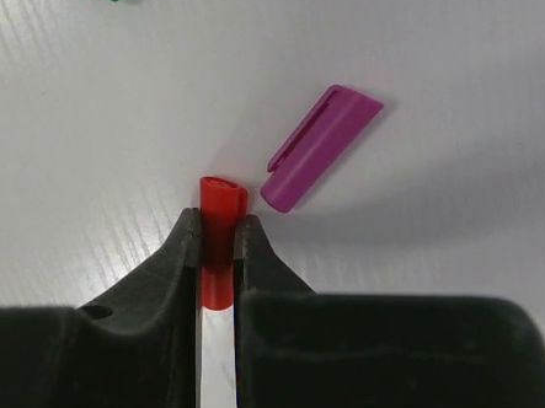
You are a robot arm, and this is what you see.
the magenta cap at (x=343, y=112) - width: 0.6 inches
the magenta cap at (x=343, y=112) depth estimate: 5.2 inches
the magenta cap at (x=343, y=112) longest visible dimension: 1.6 inches
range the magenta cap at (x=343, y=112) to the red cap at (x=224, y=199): 1.6 inches
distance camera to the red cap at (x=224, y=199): 5.5 inches
